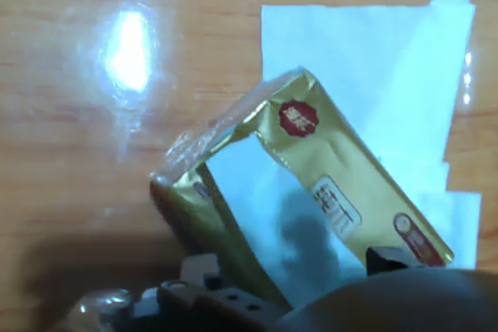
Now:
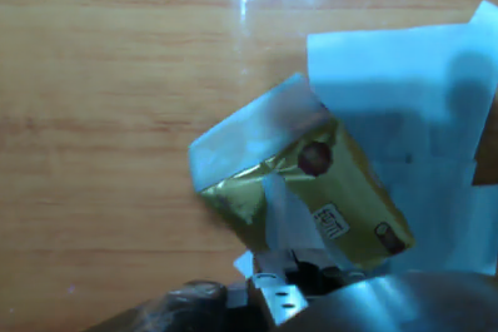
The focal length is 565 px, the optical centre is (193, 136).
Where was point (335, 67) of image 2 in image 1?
[293, 46]
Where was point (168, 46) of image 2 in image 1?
[84, 5]
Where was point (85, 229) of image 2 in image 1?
out of view
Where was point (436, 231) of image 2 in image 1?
hidden
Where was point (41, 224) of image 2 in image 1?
out of view
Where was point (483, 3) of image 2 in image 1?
out of view
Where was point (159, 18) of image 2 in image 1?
out of view
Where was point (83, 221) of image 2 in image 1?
out of view
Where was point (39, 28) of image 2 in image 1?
out of view
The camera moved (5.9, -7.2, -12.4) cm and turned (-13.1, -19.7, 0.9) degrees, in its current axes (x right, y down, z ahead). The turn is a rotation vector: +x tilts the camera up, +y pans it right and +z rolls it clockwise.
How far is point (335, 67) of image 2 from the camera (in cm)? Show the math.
In image 1: (293, 46)
Lens distortion: small
With the camera's turn undone = (293, 46) rotated by (13.1, 19.7, -0.9) degrees = (530, -122)
Shift in x = 530 - 335 = 195 px
Pixels from centre = 530 - 193 = 337 px
Depth = (focal length * move right - pixels from centre * move ahead) / shift = (565 * 5.9 - 337 * (-12.4)) / 195 = (3333.5 - (-4178.8)) / 195 = 7512.3 / 195 = 38.5 cm
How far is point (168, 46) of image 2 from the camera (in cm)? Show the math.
In image 1: (84, 5)
Lens distortion: small
With the camera's turn undone = (84, 5) rotated by (13.1, 19.7, -0.9) degrees = (277, -141)
Shift in y = -141 - 46 = -187 px
Pixels from centre = -141 - 136 = -277 px
Depth = (focal length * move down - pixels from centre * move ahead) / shift = (565 * (-7.2) - (-277) * (-12.4)) / (-187) = (-4068 - 3434.8) / (-187) = -7502.8 / (-187) = 40.1 cm
